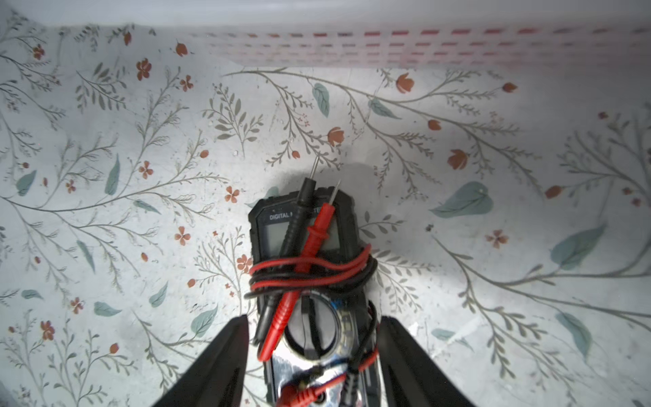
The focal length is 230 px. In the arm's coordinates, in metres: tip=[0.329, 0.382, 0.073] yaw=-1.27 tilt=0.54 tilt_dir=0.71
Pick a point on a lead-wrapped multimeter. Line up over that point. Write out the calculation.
Lead-wrapped multimeter: pixel (329, 321)
Where the gripper would land: (330, 301)
Gap right in the image ≈ -0.002 m
Gap up in the image ≈ -0.012 m
Image right, in the arm's axes = (cos(yaw), sin(yaw)) = (cos(-1.27), sin(-1.27)) = (0.296, -0.955)
Image up, in the arm's axes = (-sin(yaw), cos(yaw)) = (0.955, 0.296)
Move = gap right × image right + gap up × image up = -0.002 × (0.296, -0.955) + (-0.012) × (0.955, 0.296) = (-0.012, -0.002) m
Target = tip + move = (0.329, 0.382) + (-0.012, -0.002) = (0.317, 0.380) m
Distance to move = √((-0.012)² + (-0.002)²) = 0.012 m
Lined up to begin with (within 0.02 m)? 0.012 < 0.02, so yes
